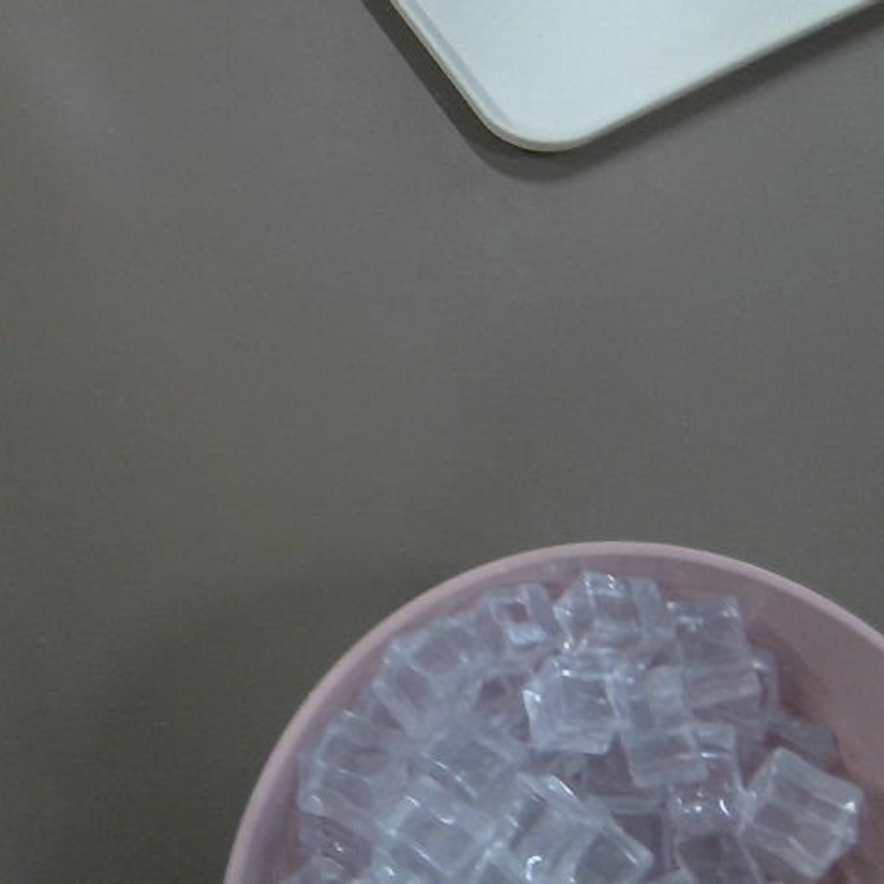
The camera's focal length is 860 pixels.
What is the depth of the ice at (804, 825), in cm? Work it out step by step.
True span ≈ 3.1 cm
Edges: (749, 796), (849, 848)
Span in the image = √((849 - 749)² + (848 - 796)²) = 113 px
Depth = focal length · true span / span in the image = 860 · 3.1 / 113 = 23.6 cm
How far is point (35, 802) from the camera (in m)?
0.30
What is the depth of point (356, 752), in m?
0.23
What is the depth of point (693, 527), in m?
0.33
